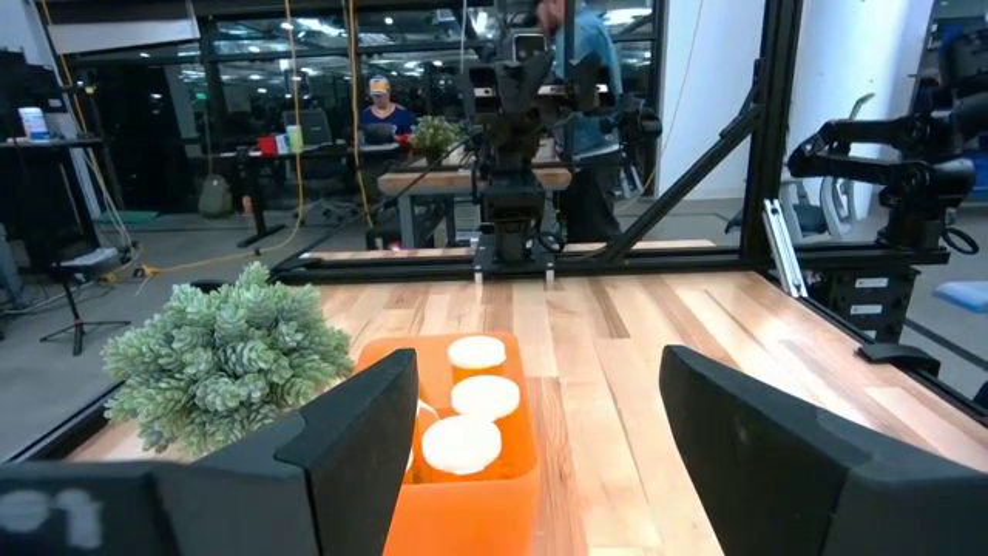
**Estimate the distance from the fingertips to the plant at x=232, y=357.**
About 26.6cm straight-line.

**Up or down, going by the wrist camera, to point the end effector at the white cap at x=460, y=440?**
Shift down.

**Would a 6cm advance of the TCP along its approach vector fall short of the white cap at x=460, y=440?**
yes

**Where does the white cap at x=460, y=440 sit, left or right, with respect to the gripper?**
I'm going with left.

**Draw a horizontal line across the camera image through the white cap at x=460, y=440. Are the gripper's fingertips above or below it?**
The gripper's fingertips appear above the white cap at x=460, y=440 in the camera image.

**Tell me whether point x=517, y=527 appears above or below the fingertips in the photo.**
Point x=517, y=527 appears below the fingertips in the photo.

